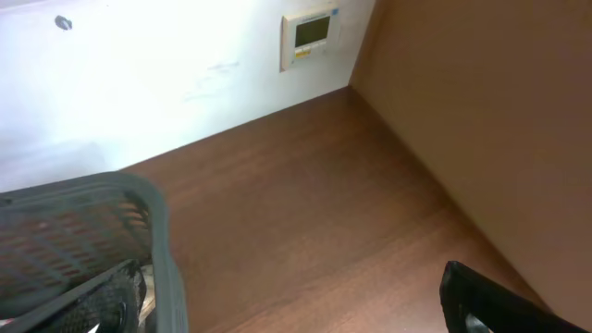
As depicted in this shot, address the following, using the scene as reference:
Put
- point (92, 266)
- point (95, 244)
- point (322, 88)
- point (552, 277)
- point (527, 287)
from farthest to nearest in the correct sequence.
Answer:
point (322, 88) → point (527, 287) → point (552, 277) → point (92, 266) → point (95, 244)

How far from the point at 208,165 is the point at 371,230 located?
388 mm

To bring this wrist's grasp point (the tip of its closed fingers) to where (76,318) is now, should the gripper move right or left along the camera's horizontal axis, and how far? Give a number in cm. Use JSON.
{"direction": "left", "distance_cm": 4.8}

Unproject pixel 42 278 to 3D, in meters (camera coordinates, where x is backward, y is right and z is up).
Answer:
(-0.455, -0.384, -0.173)

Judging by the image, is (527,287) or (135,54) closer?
(135,54)

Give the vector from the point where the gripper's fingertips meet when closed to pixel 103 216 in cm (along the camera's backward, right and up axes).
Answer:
(-28.1, -23.9, -2.9)

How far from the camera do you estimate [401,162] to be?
2.403ft

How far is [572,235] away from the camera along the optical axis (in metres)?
0.495

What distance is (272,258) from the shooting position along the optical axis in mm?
584

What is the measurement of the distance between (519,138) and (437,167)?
20.1 cm

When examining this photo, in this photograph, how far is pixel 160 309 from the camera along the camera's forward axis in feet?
0.901

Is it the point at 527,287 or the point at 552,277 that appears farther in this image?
the point at 527,287

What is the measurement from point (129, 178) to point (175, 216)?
29.0 centimetres

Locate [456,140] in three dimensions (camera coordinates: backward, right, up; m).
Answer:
(-0.629, 0.343, 0.054)

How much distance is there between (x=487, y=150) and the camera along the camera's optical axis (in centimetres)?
57.6

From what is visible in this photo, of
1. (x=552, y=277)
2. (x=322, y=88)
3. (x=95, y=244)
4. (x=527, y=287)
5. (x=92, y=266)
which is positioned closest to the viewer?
(x=95, y=244)

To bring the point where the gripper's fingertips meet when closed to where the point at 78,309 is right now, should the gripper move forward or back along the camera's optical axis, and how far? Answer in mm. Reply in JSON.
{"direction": "back", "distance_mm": 28}

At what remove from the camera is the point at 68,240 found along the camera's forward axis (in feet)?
1.287

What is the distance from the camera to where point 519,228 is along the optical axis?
570 mm

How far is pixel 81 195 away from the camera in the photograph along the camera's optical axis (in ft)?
1.103

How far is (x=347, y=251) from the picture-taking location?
1.978ft

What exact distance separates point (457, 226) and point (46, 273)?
757 mm

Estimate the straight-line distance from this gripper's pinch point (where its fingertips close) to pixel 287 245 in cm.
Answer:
52.0

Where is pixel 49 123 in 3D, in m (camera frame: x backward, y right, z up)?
(-0.504, -0.413, 0.072)

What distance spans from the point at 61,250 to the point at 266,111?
1.679ft

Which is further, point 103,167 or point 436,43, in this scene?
point 103,167

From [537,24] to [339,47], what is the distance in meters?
0.384
